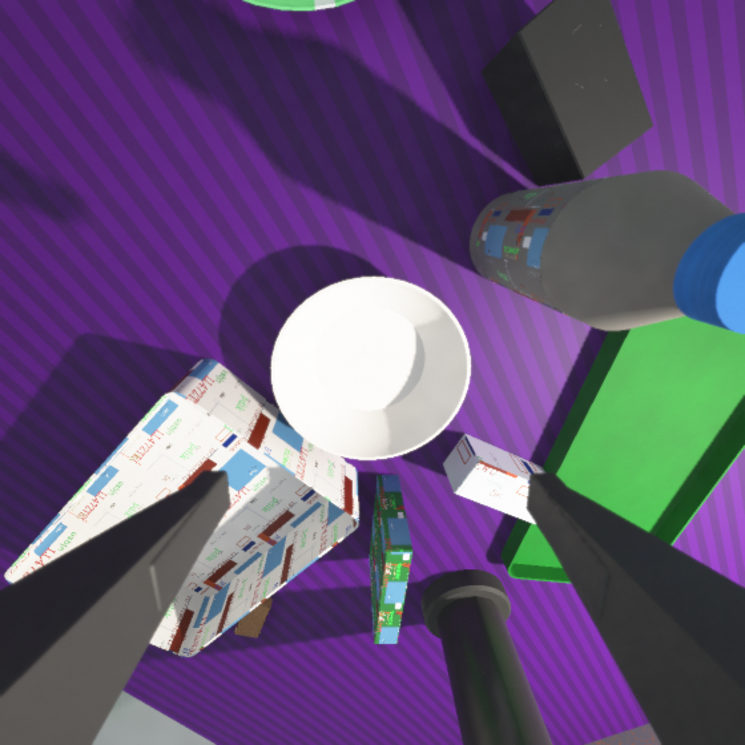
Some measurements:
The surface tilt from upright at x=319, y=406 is 41 degrees.
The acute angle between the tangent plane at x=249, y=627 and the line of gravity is 90 degrees.
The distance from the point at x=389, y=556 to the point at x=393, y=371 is 5.0 inches.
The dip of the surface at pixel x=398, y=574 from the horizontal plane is 0 degrees.
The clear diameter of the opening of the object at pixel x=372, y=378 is 5.0 inches.
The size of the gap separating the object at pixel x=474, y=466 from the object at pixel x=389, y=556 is 1.5 inches.
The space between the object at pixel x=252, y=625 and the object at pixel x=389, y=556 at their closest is 4.3 inches.
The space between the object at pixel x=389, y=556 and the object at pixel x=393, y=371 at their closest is 1.6 inches.
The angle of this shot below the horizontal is 66 degrees.
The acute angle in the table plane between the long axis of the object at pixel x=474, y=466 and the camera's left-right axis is 27 degrees.
